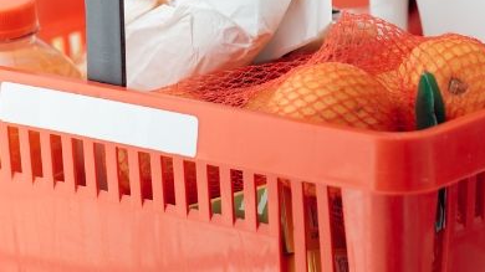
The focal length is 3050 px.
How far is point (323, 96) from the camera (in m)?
1.592
